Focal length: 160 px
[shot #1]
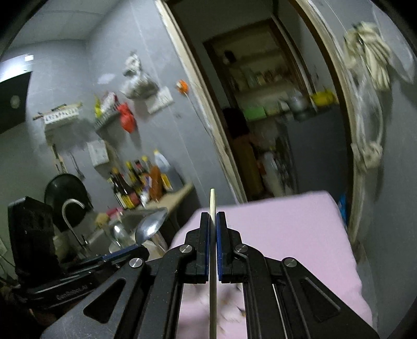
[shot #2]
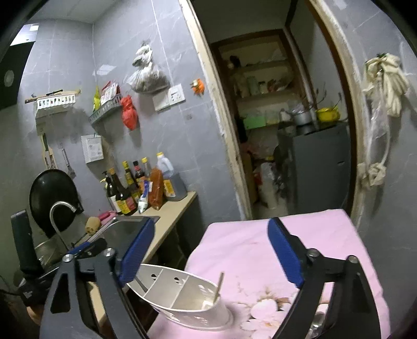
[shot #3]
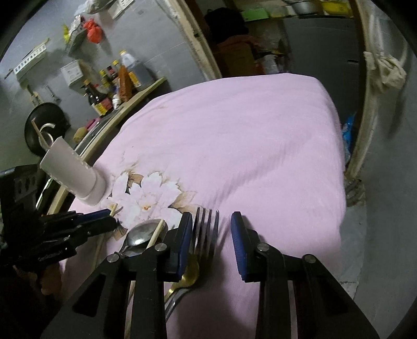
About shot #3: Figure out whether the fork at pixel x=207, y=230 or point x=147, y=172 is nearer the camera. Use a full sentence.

Of the two, point x=147, y=172 and the fork at pixel x=207, y=230, the one nearest the camera is the fork at pixel x=207, y=230.

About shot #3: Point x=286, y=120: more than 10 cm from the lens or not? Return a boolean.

True

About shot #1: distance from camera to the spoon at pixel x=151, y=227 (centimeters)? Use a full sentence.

Along the camera's viewing axis, the spoon at pixel x=151, y=227 is 16.5 cm out.

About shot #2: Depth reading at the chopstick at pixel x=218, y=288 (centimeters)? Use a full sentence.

The distance between the lens and the chopstick at pixel x=218, y=288 is 18.2 cm.

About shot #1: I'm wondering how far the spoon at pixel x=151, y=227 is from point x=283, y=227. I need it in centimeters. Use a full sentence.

Point x=283, y=227 and the spoon at pixel x=151, y=227 sit about 32.6 cm from each other.

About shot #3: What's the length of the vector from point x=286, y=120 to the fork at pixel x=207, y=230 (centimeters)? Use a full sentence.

The distance from point x=286, y=120 to the fork at pixel x=207, y=230 is 15.3 cm.

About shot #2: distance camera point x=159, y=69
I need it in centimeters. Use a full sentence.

The distance from the camera to point x=159, y=69 is 61.9 cm.

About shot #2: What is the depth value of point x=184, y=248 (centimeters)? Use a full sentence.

Point x=184, y=248 lies at roughly 100.0 cm from the camera.

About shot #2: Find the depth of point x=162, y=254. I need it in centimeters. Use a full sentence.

The distance from the camera to point x=162, y=254 is 85.1 cm.

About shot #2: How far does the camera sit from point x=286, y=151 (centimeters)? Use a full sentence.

The camera depth at point x=286, y=151 is 120.3 cm.

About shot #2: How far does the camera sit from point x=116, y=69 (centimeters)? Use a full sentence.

Looking through the camera, point x=116, y=69 is about 70.7 cm away.

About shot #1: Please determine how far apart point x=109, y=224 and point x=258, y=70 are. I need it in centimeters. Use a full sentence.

A string stretched from point x=109, y=224 to point x=258, y=70 would measure 216.0 cm.

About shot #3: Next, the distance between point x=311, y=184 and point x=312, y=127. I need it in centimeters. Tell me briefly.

Straight-line distance, point x=311, y=184 to point x=312, y=127: 7.9 cm.

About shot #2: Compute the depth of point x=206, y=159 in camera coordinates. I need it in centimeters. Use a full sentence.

Point x=206, y=159 sits 78.2 cm from the camera.

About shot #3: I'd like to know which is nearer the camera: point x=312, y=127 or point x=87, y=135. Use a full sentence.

Comparing point x=312, y=127 with point x=87, y=135, the nearer to the camera is point x=312, y=127.

